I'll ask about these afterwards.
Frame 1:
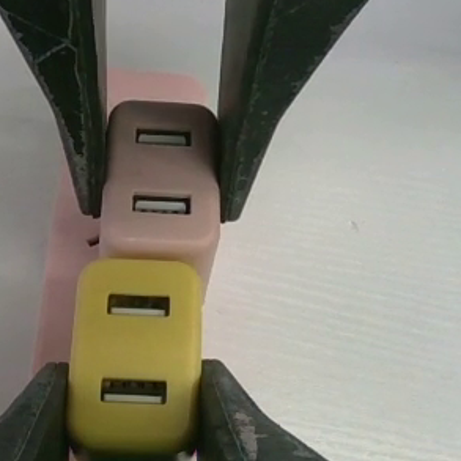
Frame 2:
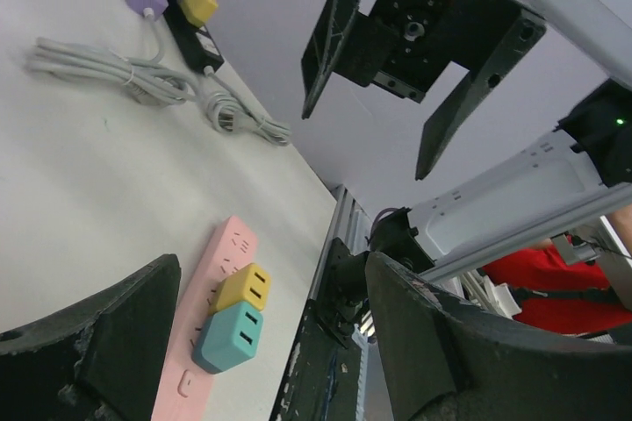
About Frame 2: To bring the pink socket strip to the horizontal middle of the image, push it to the right.
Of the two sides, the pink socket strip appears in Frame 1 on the left.
